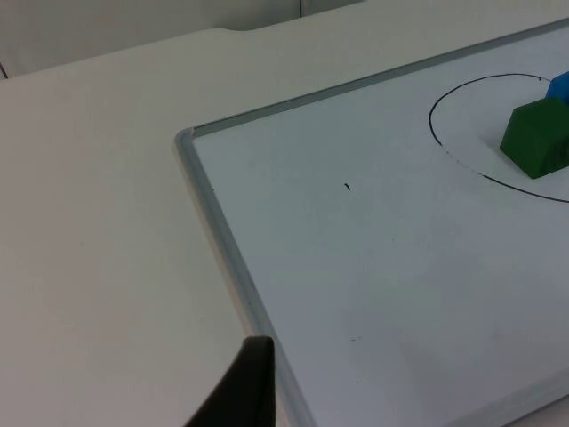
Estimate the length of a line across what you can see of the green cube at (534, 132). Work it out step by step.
Physical size ≈ 6.9 cm
Edges: (534, 102), (534, 178)
Size in pixels = 178 - 102 = 76 px
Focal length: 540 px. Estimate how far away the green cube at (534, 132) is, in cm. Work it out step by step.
Distance = focal length * physical size / size in pixels = 540 * 6.9 / 76 = 49.0 cm
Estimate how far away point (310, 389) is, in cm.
39.2
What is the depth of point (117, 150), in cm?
57.6
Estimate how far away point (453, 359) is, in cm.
40.3
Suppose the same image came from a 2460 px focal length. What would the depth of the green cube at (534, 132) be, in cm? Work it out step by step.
Distance = focal length * physical size / size in pixels = 2460 * 6.9 / 76 = 223.3 cm
